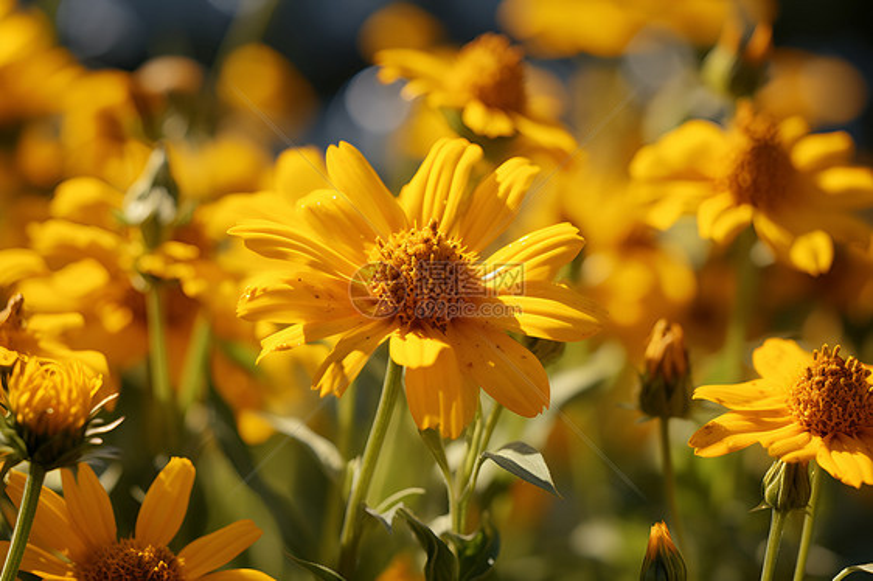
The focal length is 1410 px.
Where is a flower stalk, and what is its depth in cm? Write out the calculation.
Position in the image: (368, 466)
Edges: (340, 572), (396, 364)
Size in pixels = √((396 - 340)² + (572 - 364)²) = 215 px
Physical size ≈ 3.4 cm
Distance from the camera = focal length × physical size / size in pixels = 1410 × 3.4 / 215 = 22.3 cm
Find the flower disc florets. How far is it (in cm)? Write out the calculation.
Position in the image: (423, 277)
Edges: (372, 272), (480, 285)
Size in pixels = √((480 - 372)² + (285 - 272)²) = 109 px
Physical size ≈ 1.8 cm
Distance from the camera = focal length × physical size / size in pixels = 1410 × 1.8 / 109 = 23.3 cm
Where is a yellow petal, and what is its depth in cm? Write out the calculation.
Position in the image: (550, 313)
Edges: (491, 300), (606, 317)
Size in pixels = √((606 - 491)² + (317 - 300)²) = 116 px
Physical size ≈ 1.8 cm
Distance from the camera = focal length × physical size / size in pixels = 1410 × 1.8 / 116 = 21.9 cm
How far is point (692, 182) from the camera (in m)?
0.295
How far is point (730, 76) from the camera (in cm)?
31.9
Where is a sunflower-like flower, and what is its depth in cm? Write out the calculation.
Position in the image: (420, 283)
Edges: (230, 230), (597, 327)
Size in pixels = √((597 - 230)² + (327 - 230)²) = 380 px
Physical size ≈ 6.2 cm
Distance from the camera = focal length × physical size / size in pixels = 1410 × 6.2 / 380 = 23.0 cm
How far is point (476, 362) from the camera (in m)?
0.220
